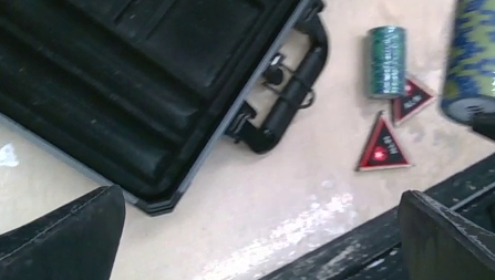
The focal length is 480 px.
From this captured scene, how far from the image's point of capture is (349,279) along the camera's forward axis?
47.1 centimetres

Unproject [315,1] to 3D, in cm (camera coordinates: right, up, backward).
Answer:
(6.2, 12.4, -41.9)

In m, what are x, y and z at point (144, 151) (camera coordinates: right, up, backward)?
(-0.083, -0.009, -0.398)

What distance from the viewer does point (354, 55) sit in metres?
0.483

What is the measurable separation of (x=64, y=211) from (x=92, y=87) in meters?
0.273

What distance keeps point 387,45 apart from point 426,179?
0.513ft

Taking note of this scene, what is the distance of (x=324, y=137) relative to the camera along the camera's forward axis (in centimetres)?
46.9

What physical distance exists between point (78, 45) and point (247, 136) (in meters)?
0.153

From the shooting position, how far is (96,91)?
1.240 feet

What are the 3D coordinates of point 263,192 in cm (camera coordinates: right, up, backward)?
(1.6, -4.8, -44.6)

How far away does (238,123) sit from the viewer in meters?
0.397

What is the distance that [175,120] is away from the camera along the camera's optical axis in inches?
15.93

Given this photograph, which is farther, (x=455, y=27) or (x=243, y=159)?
(x=243, y=159)

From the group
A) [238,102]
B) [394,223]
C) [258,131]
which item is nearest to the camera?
[238,102]

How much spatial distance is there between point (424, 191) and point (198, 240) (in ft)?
0.825

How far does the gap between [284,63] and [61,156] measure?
21.2 cm

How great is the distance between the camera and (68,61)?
37.5 cm

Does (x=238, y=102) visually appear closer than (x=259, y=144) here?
Yes

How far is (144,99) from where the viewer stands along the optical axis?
39.7 cm

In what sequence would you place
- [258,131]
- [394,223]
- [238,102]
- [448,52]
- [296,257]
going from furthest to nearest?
1. [394,223]
2. [296,257]
3. [258,131]
4. [238,102]
5. [448,52]

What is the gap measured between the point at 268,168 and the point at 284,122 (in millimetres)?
47

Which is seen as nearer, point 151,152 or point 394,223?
point 151,152

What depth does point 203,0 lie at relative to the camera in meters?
0.423
